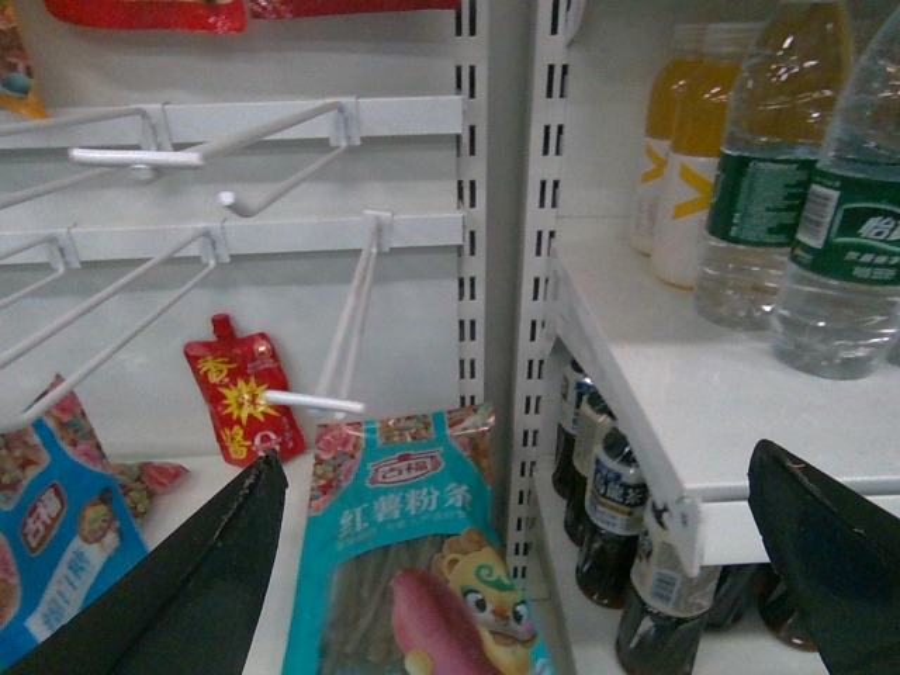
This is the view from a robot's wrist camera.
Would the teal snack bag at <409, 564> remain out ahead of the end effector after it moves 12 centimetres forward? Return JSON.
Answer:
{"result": true}
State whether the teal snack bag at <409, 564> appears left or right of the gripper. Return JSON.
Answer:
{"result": "left"}
